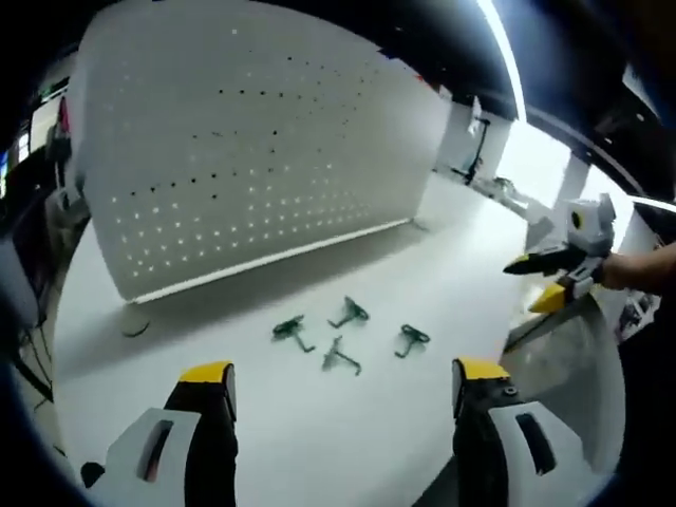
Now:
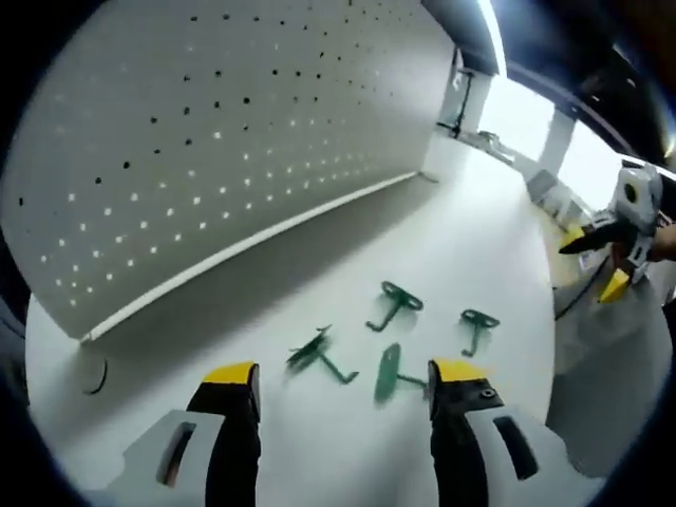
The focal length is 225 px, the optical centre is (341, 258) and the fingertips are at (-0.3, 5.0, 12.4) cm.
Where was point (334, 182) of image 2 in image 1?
[329, 225]
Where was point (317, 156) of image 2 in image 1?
[316, 206]
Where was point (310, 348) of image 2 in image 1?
[288, 326]
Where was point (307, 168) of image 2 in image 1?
[309, 214]
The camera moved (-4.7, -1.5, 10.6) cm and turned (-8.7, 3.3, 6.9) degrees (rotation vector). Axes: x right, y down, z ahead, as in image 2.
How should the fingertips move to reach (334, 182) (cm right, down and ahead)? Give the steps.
In image 1: (329, 225)
Lens distortion: small
With the camera's turn undone = (329, 225) rotated by (8.7, -3.3, -6.9) degrees = (309, 191)
Shift in x = 309 - 334 = -25 px
Pixels from centre = 309 - 341 = -32 px
Depth = (focal length * move right - pixels from centre * move ahead) / shift = (225 * (-4.7) - (-32) * 10.6) / (-25) = (-1057.5 - (-339.2)) / (-25) = -718.3 / (-25) = 28.7 cm
Right of the camera ~ -1.0 cm
Down from the camera ~ -10.2 cm
Offset = (right, down, depth) - fingertips = (-1.0, -10.2, 28.7) - (-0.3, 5.0, 12.4) = (-0.7, -15.2, 16.3) cm
If I closed now, would that point be between the fingertips? no
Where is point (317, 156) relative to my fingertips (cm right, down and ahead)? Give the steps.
In image 1: (316, 206)
Lens distortion: small
With the camera's turn undone = (316, 206) rotated by (8.7, -3.3, -6.9) degrees = (293, 172)
Shift in x = 293 - 317 = -24 px
Pixels from centre = 293 - 341 = -48 px
Depth = (focal length * move right - pixels from centre * move ahead) / shift = (225 * (-4.7) - (-48) * 10.6) / (-24) = (-1057.5 - (-508.8)) / (-24) = -548.7 / (-24) = 22.9 cm
Right of the camera ~ -2.7 cm
Down from the camera ~ -11.2 cm
Offset = (right, down, depth) - fingertips = (-2.7, -11.2, 22.9) - (-0.3, 5.0, 12.4) = (-2.4, -16.2, 10.5) cm
If I closed now, would that point be between the fingertips? no
